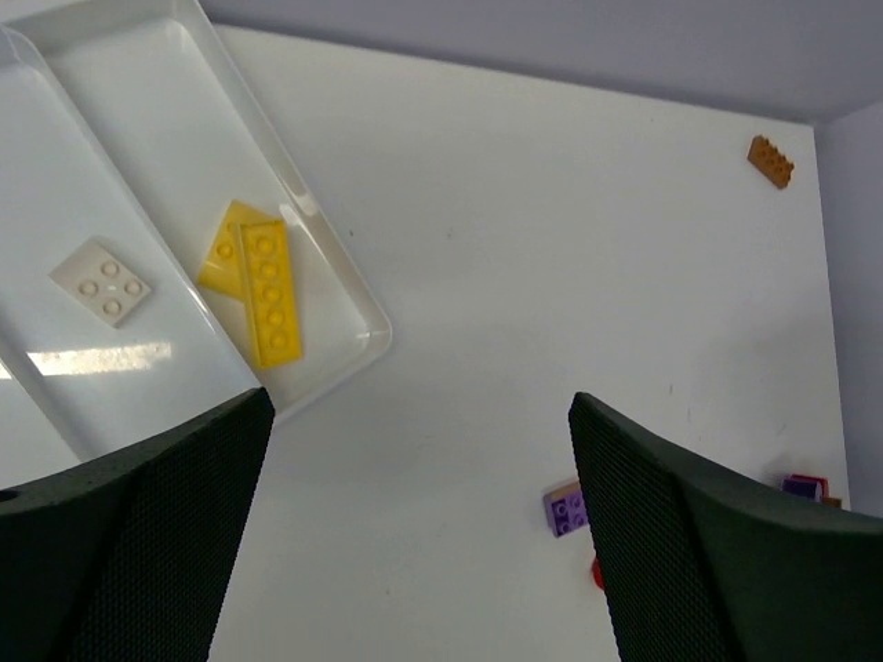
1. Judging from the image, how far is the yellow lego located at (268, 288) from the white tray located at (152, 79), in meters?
The distance is about 0.154 meters.
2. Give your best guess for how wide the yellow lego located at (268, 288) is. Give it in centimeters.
Approximately 3.2 centimeters.
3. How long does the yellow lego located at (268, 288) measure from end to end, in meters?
close to 0.092 meters
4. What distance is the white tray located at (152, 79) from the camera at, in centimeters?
Somewhere near 34.4 centimeters.
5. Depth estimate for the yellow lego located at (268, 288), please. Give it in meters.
0.348 meters or so.
